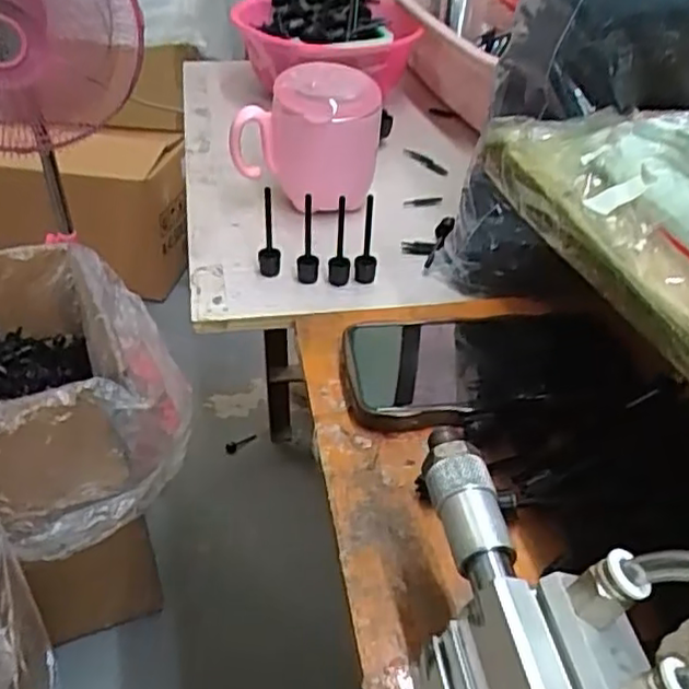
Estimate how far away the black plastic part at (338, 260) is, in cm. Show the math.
Opposite edges: (340, 196), (340, 286)
Real size ≈ 6.0 cm
Apparent size = 286 − 196 = 90 px
Focal length ≈ 730 px
Depth = focal length × real size ÷ apparent size = 730 × 6.0 ÷ 90 = 48.7 cm
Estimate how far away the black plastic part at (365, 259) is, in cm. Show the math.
Opposite edges: (368, 195), (367, 284)
Real size ≈ 6.0 cm
Apparent size = √((368 − 367)² + (284 − 195)²) = 89 px
Depth = focal length × real size ÷ apparent size = 730 × 6.0 ÷ 89 = 49.2 cm
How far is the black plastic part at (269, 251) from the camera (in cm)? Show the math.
Opposite edges: (269, 187), (269, 278)
Real size ≈ 6.0 cm
Apparent size = 278 − 187 = 91 px
Depth = focal length × real size ÷ apparent size = 730 × 6.0 ÷ 91 = 48.1 cm
